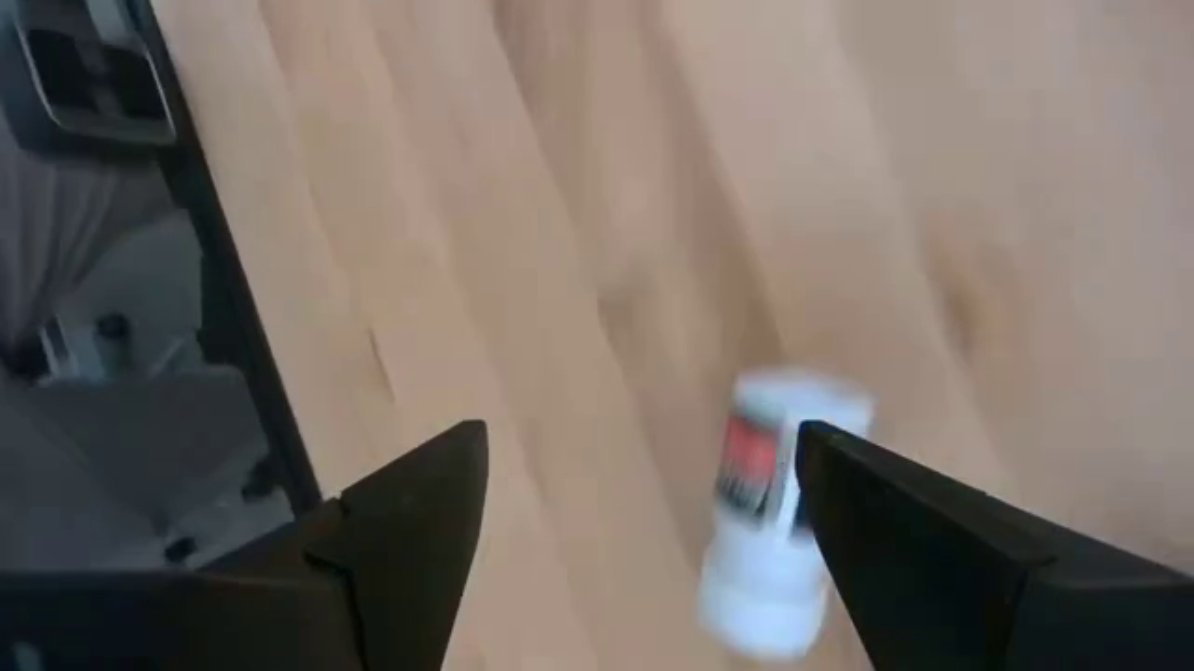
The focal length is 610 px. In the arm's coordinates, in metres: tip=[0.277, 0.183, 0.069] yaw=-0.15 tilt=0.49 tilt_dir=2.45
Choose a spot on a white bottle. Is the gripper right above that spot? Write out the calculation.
White bottle: pixel (765, 575)
Where the gripper would land: (737, 374)
Error right in the picture ≈ 0.015 m
Error up in the picture ≈ -0.043 m
Picture right, in the arm's axes = (cos(yaw), sin(yaw)) = (cos(-0.15), sin(-0.15)) = (0.989, -0.149)
Picture up, in the arm's axes = (-sin(yaw), cos(yaw)) = (0.149, 0.989)
Move = error right × picture right + error up × picture up = 0.015 × (0.989, -0.149) + (-0.043) × (0.149, 0.989) = (0.008, -0.045) m
New position = tip + move = (0.277, 0.183) + (0.008, -0.045) = (0.285, 0.138) m
Length of the move = √(0.008² + (-0.045)²) = 0.046 m
Lined up (within 0.02 m)? 0.046 ≥ 0.02, so no
